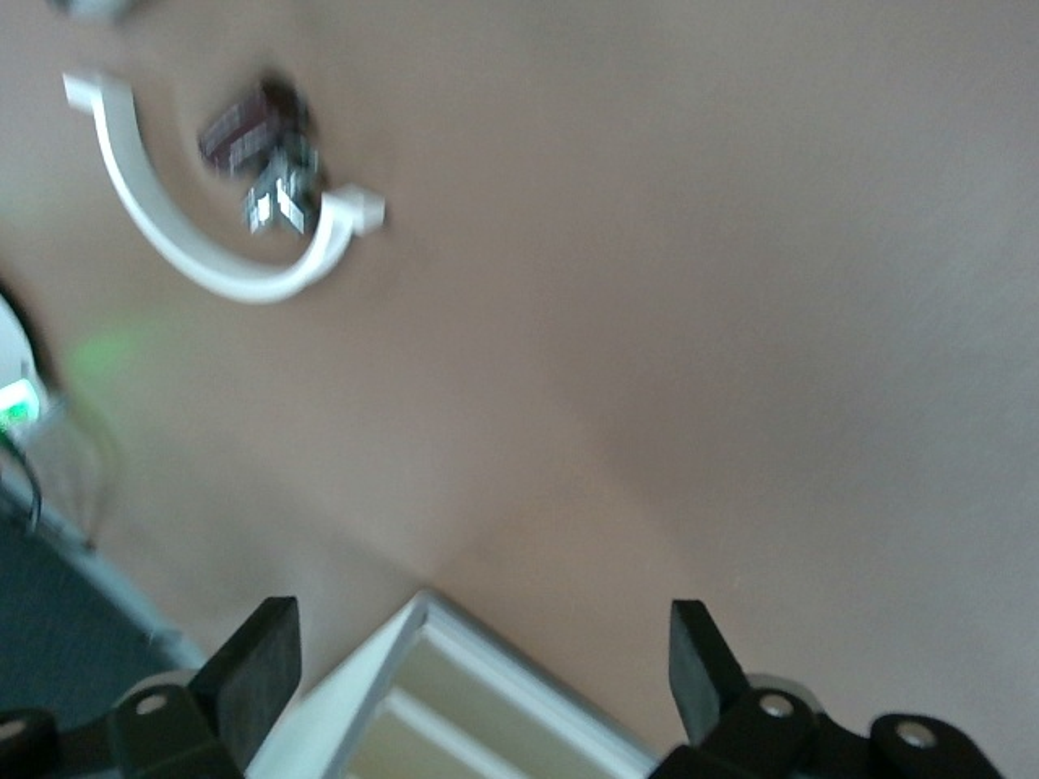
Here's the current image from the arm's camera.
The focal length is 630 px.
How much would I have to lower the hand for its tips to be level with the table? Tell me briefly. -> The drop is 216 millimeters.
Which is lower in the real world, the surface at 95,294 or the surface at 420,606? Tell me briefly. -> It's the surface at 95,294.
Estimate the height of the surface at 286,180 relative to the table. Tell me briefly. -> Its height is 18 millimeters.
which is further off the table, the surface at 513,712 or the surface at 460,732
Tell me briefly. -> The surface at 460,732 is higher.
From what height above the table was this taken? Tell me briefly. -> The camera is at 309 millimeters.
